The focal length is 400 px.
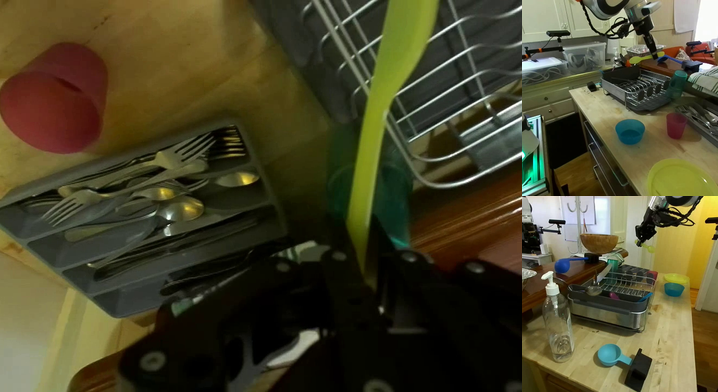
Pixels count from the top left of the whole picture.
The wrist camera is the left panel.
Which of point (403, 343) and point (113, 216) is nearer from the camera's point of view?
point (403, 343)

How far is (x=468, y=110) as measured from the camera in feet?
1.324

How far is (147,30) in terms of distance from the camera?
37.4 centimetres

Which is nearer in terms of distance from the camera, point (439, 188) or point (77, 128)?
point (77, 128)

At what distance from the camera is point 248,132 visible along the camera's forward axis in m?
0.459

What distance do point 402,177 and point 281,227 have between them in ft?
0.611

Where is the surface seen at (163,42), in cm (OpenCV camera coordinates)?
(-9.2, -14.5, 38.3)

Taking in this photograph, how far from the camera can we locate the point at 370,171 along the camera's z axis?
14.6 centimetres

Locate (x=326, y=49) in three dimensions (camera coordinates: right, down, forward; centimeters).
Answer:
(5.9, -13.2, 35.6)

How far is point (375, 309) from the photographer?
9.3cm

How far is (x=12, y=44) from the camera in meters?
0.374

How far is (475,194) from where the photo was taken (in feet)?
1.236

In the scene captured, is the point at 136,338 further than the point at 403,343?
Yes

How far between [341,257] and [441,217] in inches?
11.80

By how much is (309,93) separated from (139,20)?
18.1cm

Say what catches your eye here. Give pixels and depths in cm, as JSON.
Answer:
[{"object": "pink cup", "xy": [56, 102], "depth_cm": 33.3}, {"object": "grey cutlery tray", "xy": [42, 240], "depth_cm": 50.6}]

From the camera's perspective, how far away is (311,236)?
21.95 inches

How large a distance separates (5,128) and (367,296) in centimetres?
45.5
